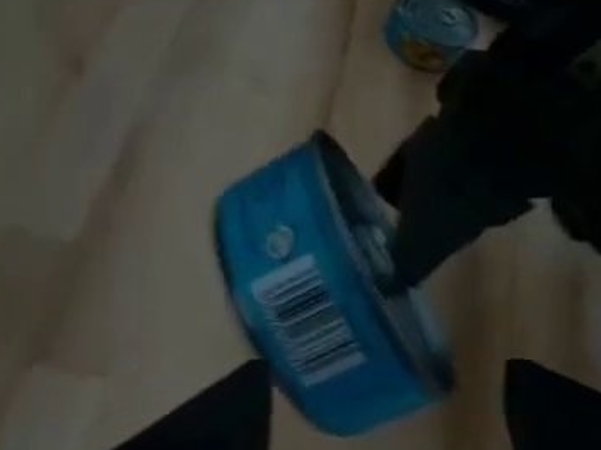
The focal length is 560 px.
[request] Work out how much the end effector should move sideways and vertically to point at the can @ (x=325, y=294). Give it in millimeters.
[reply] 13 mm to the left, 9 mm up
[request] i need the depth for the can @ (x=325, y=294)
Give it in millimeters.
[reply] 129 mm
